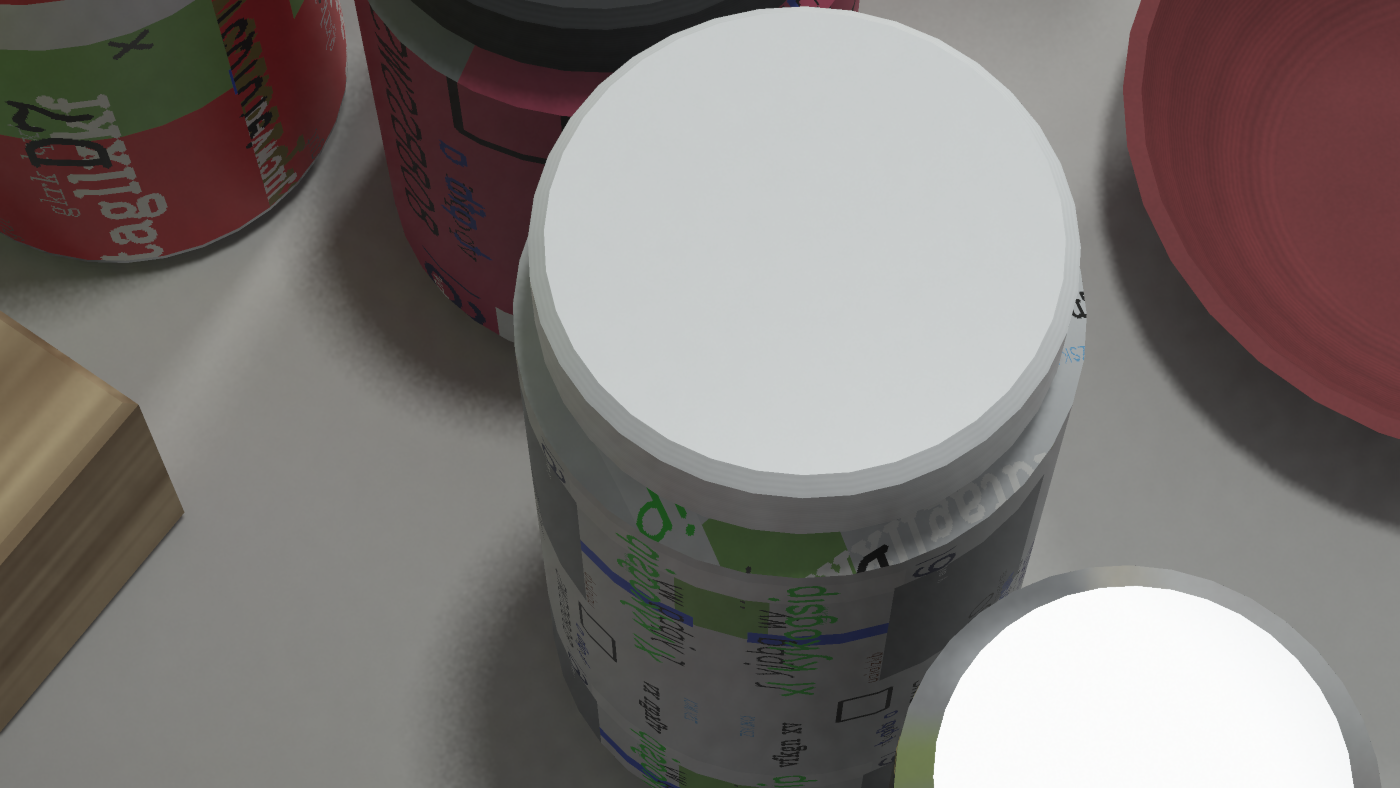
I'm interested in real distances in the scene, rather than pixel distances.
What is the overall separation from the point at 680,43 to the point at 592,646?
0.10m

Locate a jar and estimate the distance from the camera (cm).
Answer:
(789,386), 33.6 cm

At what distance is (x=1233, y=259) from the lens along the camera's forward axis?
47.7 cm

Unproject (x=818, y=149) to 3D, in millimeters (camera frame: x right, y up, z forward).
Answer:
(14, 29, 349)

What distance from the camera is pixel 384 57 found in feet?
1.38

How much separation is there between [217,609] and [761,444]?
0.16 metres

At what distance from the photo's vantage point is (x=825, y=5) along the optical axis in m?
0.41

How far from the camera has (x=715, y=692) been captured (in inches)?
15.40

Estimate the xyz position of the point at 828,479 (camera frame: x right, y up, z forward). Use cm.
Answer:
(1.5, -1.0, 33.2)

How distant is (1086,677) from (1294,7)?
0.21 m

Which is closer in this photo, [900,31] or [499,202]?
[900,31]

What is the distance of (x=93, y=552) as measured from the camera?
447 mm

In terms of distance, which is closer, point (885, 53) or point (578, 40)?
point (885, 53)

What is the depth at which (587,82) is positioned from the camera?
0.40 m

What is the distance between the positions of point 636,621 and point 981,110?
8.2cm

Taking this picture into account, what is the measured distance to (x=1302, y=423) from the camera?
1.567ft

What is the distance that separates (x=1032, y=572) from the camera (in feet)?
1.53

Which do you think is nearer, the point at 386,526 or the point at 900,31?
the point at 900,31
